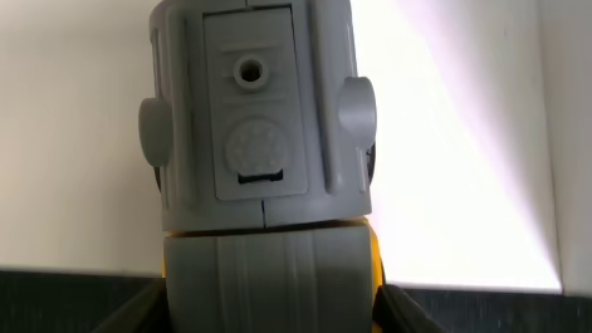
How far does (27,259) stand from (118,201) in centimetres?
3.7

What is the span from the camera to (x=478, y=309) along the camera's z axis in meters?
0.147

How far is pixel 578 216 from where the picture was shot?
145mm

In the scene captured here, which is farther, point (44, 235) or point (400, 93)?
point (400, 93)

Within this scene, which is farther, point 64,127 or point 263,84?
point 64,127

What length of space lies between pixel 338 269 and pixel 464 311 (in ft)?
0.293

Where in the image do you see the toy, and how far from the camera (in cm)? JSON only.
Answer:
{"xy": [263, 171], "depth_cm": 7.6}

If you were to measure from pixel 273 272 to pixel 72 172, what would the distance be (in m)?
0.099

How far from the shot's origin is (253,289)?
0.254ft

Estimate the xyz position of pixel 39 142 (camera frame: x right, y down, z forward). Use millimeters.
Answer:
(-93, -9, 140)

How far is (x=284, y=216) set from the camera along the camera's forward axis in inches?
3.06

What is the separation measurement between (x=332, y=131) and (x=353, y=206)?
15 mm

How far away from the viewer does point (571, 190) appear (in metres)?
0.149

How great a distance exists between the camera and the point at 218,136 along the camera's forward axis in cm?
7.7

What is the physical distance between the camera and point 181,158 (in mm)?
77

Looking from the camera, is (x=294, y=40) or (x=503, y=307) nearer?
(x=294, y=40)

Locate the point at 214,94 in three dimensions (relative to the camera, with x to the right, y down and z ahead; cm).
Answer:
(-1.6, -1.4, 7.8)

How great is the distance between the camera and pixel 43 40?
149 millimetres
